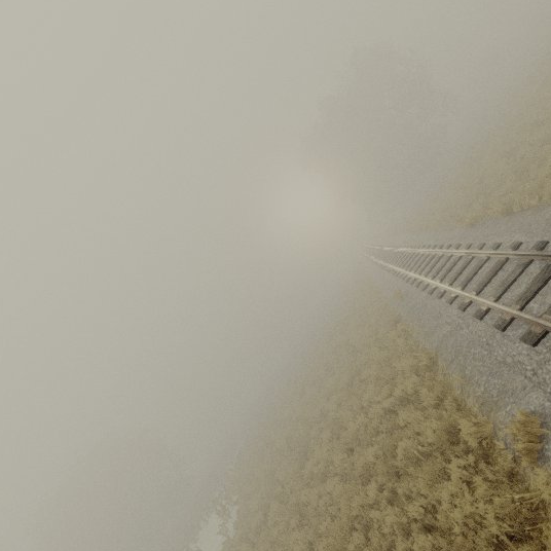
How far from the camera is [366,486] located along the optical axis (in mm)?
9319

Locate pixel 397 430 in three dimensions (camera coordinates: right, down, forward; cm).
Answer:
(366, 466, 1018)

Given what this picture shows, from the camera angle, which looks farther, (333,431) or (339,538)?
(333,431)

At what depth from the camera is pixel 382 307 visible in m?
20.4

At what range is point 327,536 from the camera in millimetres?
9787

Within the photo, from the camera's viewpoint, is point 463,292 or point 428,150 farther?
point 428,150

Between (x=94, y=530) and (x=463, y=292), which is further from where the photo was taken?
(x=94, y=530)

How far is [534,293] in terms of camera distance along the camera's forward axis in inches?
299

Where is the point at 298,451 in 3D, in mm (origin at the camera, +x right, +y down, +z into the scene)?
(1121, 8730, 16480)

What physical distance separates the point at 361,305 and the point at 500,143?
14.7m

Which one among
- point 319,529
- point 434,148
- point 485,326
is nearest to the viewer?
point 485,326

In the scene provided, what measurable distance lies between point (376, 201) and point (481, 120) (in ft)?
62.8

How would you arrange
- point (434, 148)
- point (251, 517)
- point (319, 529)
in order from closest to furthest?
1. point (319, 529)
2. point (251, 517)
3. point (434, 148)

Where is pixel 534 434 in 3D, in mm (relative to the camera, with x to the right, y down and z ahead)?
(4094, 2516, 5477)

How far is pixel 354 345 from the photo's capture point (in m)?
22.1

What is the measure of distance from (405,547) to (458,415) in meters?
2.93
